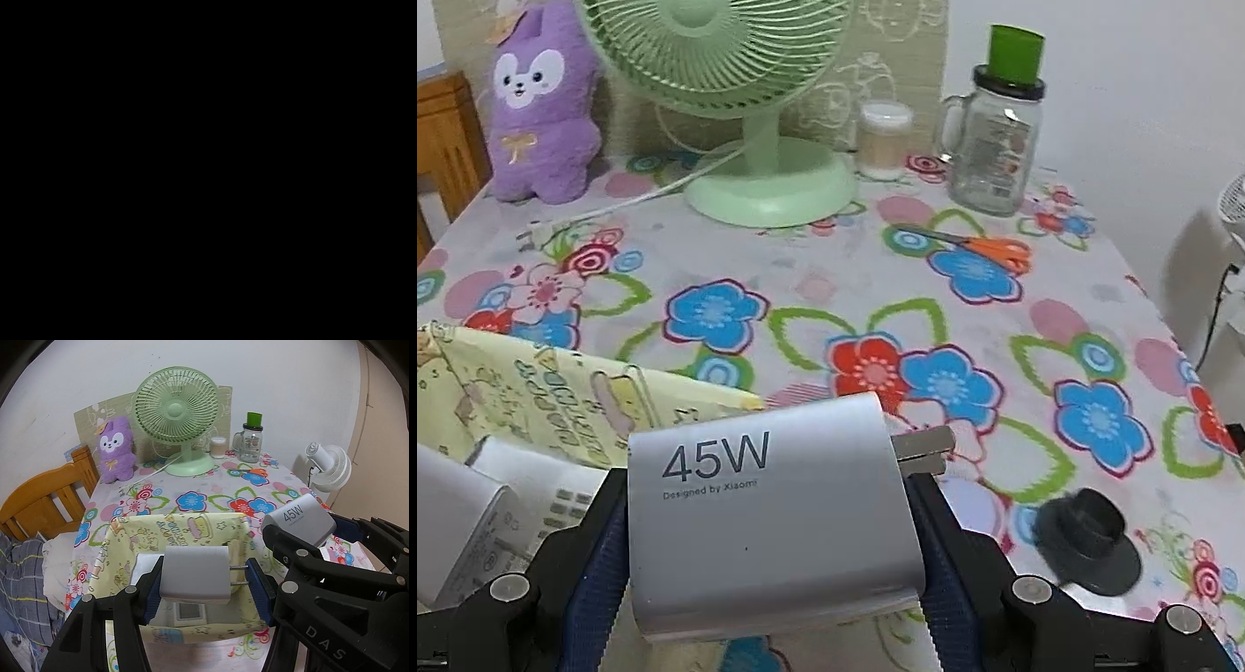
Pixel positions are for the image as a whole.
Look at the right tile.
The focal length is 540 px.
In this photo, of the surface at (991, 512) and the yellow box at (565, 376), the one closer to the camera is the yellow box at (565, 376).
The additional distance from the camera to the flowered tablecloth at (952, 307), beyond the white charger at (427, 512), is 31.3 cm.
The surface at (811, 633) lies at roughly 23.1 cm from the camera.
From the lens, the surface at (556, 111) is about 45.7 cm away.
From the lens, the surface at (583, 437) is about 24.9 cm away.
